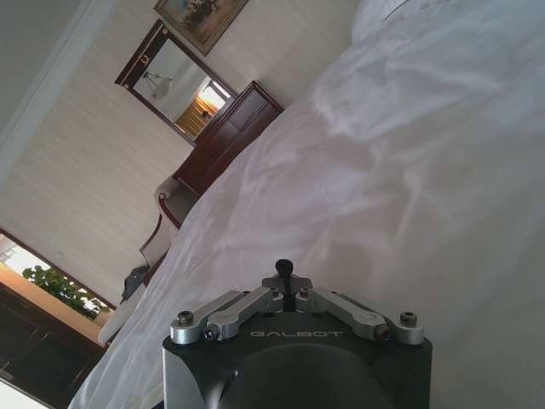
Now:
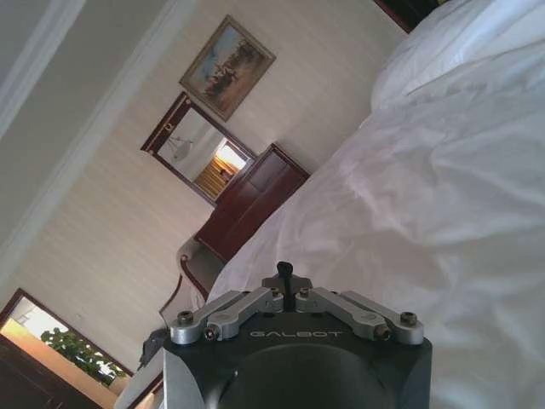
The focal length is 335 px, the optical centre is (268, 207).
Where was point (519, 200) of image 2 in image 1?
[445, 83]
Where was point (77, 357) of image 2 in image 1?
[60, 293]
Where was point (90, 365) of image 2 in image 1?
[74, 301]
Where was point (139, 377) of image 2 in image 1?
[121, 310]
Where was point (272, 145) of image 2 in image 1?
[253, 82]
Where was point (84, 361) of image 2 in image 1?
[68, 297]
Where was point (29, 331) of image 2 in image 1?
[11, 269]
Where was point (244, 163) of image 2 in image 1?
[224, 101]
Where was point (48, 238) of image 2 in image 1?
[22, 175]
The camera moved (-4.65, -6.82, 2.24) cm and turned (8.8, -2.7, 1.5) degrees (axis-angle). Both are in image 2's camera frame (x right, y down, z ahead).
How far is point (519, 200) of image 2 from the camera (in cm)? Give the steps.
In image 1: (445, 83)
Lens distortion: small
Corrected for the turn = (445, 83) rotated by (-8.8, 2.7, -1.5) degrees = (455, 132)
Disparity in y = 132 − 200 = -68 px
Pixels from centre = 132 − 207 = -75 px
Depth = (focal length × move down − pixels from centre × move ahead) / disparity = (335 × (-6.82) − (-75) × 2.24) / (-68) = (-2284.7 − (-168)) / (-68) = -2116.7 / (-68) = 31.1 cm
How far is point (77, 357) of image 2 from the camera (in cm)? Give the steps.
In image 1: (60, 293)
Lens distortion: small
Corrected for the turn = (60, 293) rotated by (-8.8, 2.7, -1.5) degrees = (74, 353)
Disparity in y = 353 − 357 = -4 px, too small to triangulate
Depth by eye ≈ 480.6 cm
